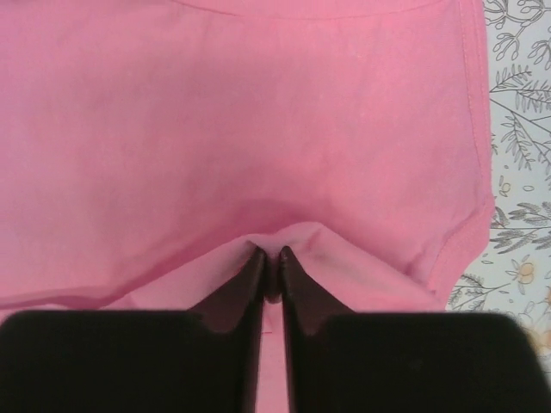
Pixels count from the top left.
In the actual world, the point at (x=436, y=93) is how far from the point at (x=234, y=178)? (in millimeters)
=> 130 mm
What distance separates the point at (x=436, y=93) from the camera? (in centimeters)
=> 19.9 cm
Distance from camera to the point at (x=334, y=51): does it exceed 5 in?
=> Yep
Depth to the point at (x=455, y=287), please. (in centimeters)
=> 23.9 cm
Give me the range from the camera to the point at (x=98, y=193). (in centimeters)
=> 18.9 cm
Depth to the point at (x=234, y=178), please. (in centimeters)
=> 19.6 cm
